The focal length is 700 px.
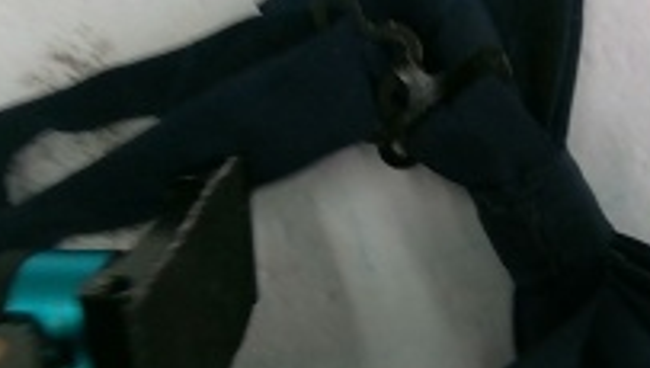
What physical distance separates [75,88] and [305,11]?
46 mm

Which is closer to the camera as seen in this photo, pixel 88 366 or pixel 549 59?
pixel 88 366

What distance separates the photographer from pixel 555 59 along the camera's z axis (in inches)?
4.03

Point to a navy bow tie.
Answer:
(478, 174)

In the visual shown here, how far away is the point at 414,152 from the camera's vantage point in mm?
106

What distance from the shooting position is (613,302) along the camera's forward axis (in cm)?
9.5

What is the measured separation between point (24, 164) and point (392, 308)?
64 millimetres

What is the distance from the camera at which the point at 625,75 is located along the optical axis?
11.7cm

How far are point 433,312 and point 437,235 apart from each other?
0.043ft

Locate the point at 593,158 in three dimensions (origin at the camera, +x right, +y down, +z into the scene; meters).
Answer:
(0.047, -0.004, 0.117)

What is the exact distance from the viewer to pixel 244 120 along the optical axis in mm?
90

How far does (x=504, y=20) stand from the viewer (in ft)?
0.34

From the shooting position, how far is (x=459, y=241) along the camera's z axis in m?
0.12

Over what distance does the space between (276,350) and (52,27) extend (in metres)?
0.06

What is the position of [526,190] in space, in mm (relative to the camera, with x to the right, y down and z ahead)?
(30, 1, 102)

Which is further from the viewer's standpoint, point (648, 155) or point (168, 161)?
point (648, 155)

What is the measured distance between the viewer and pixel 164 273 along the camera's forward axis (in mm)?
71

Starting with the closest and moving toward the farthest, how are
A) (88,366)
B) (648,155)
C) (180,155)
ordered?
(88,366) → (180,155) → (648,155)
